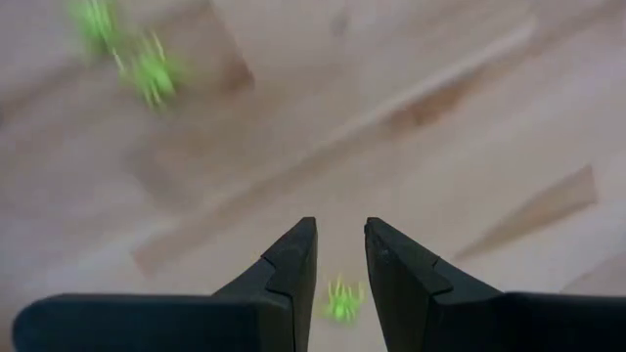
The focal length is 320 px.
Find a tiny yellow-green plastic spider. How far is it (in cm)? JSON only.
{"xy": [153, 73], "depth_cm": 14.2}
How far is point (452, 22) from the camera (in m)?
0.165
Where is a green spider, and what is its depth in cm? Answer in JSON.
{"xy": [342, 308], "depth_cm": 19.5}
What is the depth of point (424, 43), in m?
0.165
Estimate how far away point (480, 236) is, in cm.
20.3
